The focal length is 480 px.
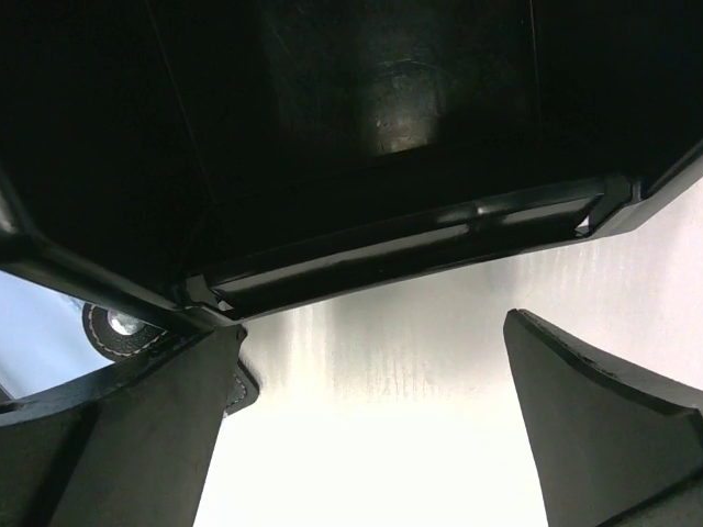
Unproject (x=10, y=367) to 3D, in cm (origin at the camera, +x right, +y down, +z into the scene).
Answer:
(-9.7, 3.0, 13.9)

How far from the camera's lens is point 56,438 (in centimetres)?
6.8

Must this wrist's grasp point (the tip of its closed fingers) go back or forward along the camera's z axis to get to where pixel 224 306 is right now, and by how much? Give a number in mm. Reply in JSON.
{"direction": "back", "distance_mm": 45}

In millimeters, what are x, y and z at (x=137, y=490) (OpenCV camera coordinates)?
(-40, 43, 90)

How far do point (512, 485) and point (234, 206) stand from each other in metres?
0.153

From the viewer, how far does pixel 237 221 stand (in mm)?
116

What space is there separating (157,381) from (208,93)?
0.072 m

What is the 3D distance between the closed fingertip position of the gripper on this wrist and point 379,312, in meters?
0.007

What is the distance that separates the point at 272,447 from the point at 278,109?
11.6 centimetres

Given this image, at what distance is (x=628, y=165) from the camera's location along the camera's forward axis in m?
0.098

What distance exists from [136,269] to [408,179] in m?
0.066

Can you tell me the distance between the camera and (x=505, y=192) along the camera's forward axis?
100mm

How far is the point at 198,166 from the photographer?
12.5 cm

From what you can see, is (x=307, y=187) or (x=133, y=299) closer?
(x=133, y=299)

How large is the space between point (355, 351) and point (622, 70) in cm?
10.9

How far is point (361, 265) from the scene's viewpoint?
4.03 inches

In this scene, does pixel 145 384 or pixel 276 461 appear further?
pixel 276 461

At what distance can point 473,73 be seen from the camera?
0.427 ft

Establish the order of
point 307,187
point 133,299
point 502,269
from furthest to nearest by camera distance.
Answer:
point 502,269
point 307,187
point 133,299

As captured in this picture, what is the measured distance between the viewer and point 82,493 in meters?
0.074

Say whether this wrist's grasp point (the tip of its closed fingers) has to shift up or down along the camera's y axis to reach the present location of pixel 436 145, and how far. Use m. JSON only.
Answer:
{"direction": "up", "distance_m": 0.051}

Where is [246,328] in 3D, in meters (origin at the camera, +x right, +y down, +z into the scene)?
(-0.033, 0.021, 0.153)

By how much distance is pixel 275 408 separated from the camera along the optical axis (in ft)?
0.543

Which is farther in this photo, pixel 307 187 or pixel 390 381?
pixel 390 381

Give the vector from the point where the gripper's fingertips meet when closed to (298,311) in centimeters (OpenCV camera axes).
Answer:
(-2.2, -0.2, 0.3)

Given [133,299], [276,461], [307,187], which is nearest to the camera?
[133,299]

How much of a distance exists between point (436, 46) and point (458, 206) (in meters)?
0.055
